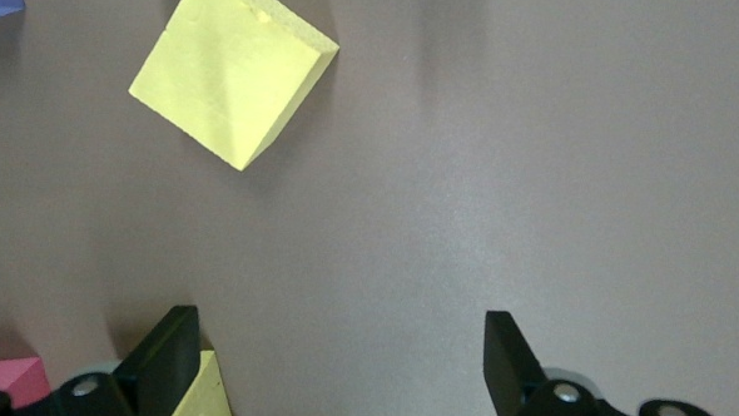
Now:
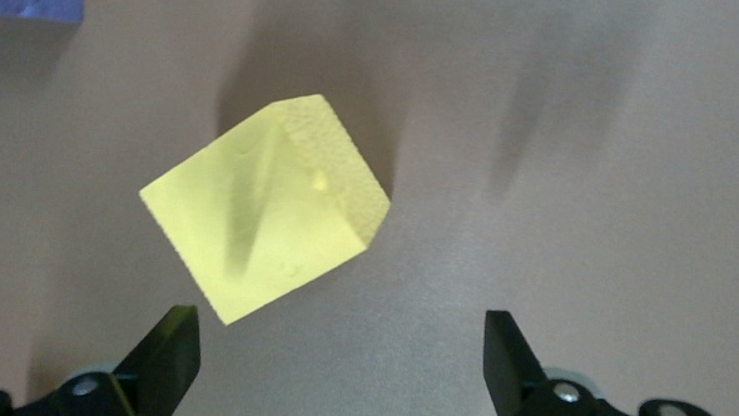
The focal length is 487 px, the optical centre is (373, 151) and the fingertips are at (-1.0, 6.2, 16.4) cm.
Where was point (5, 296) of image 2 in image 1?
[60, 277]
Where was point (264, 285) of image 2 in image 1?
[254, 120]
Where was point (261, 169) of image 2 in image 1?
[214, 27]
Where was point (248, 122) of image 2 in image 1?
out of view
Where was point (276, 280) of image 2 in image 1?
[262, 111]
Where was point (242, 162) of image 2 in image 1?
[197, 28]
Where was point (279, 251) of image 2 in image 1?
[255, 87]
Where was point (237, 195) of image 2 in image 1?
[205, 57]
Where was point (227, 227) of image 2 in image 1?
[208, 87]
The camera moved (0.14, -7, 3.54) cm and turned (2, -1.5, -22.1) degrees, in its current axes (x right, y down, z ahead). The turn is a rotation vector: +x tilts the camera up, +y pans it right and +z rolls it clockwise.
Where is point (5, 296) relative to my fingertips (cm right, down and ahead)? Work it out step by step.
In image 1: (60, 277)
Lens distortion: small
Without the rotation = (60, 277) rotated by (-2, 1.5, 22.1) degrees = (49, 169)
Disparity in y = 169 - 296 = -127 px
Pixels from centre = 169 - 151 = 18 px
Depth = (focal length * move down - pixels from centre * move ahead) / disparity = (487 * (-7) - 18 * 3.54) / (-127) = (-3409 - 63.72) / (-127) = -3472.72 / (-127) = 27.3 cm
Right of the camera ~ -20.9 cm
Down from the camera ~ 8.2 cm
From the fingertips = (right, down, depth) - fingertips = (-20.9, 8.2, 27.3) - (-1.0, 6.2, 16.4) = (-19.9, 2.0, 10.9) cm
If I closed now, would that point be between the fingertips? no
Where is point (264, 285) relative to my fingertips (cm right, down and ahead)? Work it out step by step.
In image 1: (254, 120)
Lens distortion: small
Without the rotation = (254, 120) rotated by (-2, 1.5, 22.1) degrees = (284, 97)
Disparity in y = 97 - 285 = -188 px
Pixels from centre = 97 - 151 = -54 px
Depth = (focal length * move down - pixels from centre * move ahead) / disparity = (487 * (-7) - (-54) * 3.54) / (-188) = (-3409 - (-191.16)) / (-188) = -3217.84 / (-188) = 17.1 cm
Right of the camera = (x - centre x) * depth / focal length = (264 - 373) * 17.1 / 487 = -3.8 cm
Down from the camera = (y - centre y) * depth / focal length = (285 - 151) * 17.1 / 487 = 4.7 cm
From the fingertips = (right, down, depth) - fingertips = (-3.8, 4.7, 17.1) - (-1.0, 6.2, 16.4) = (-2.8, -1.5, 0.7) cm
If I closed now, would that point be between the fingertips? maybe
